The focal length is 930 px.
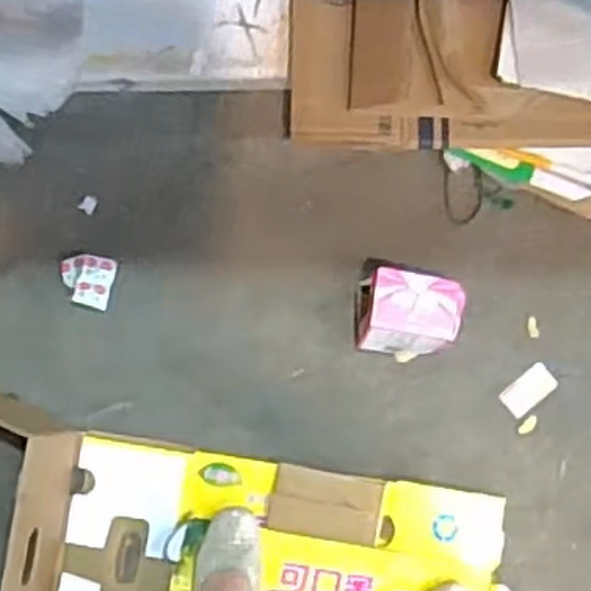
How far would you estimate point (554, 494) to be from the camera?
124.9 centimetres

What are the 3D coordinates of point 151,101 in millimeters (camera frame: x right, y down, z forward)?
(-201, -272, 1315)

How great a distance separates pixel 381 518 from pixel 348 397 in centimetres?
16.8

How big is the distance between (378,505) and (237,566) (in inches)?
8.03

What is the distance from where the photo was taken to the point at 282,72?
130.0 cm

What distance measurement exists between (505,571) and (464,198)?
0.513 m

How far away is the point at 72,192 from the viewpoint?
1329mm

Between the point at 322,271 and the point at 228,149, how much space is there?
0.719 ft

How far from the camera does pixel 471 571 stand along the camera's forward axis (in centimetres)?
120.1

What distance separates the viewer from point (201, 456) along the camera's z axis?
126.7 cm

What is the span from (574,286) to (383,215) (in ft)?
0.931

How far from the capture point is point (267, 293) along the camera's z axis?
4.337 ft

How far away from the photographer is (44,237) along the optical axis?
133.5cm

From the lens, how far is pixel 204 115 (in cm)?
132.0

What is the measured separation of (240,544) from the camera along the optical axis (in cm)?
122.7

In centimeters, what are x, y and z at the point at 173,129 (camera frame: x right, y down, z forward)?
(-17.1, -23.5, 132.3)

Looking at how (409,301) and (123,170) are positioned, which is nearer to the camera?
(409,301)

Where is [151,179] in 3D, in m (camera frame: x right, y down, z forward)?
(-0.203, -0.164, 1.329)

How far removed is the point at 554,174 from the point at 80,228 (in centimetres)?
66.7

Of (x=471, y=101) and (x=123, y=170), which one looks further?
(x=123, y=170)
